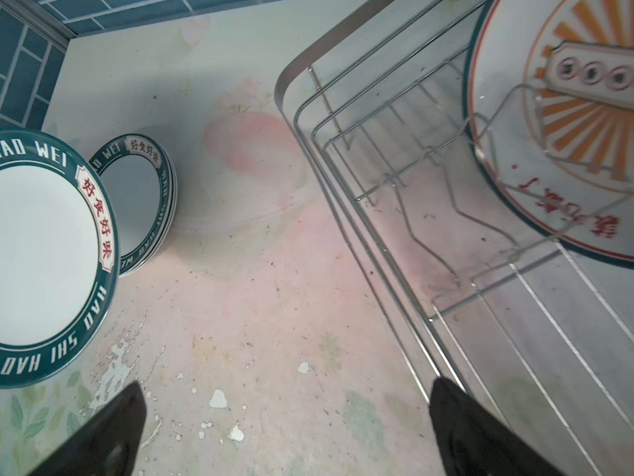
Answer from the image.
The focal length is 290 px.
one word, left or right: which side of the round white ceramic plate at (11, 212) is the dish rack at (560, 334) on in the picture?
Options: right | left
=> right
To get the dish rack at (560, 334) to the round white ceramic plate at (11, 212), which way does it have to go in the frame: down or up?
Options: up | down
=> up
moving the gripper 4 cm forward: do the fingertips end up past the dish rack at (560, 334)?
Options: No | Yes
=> No
